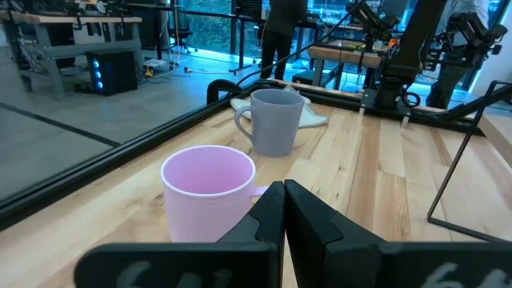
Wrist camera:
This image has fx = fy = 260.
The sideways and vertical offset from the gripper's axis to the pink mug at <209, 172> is 0.064m left and 0.066m down.
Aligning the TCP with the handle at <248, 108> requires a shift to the left.
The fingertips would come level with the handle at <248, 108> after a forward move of 0.319m.
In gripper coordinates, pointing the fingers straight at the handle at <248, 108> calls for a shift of 0.028m left and 0.030m down.
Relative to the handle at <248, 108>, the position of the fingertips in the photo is lower.
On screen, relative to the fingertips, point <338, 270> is lower.
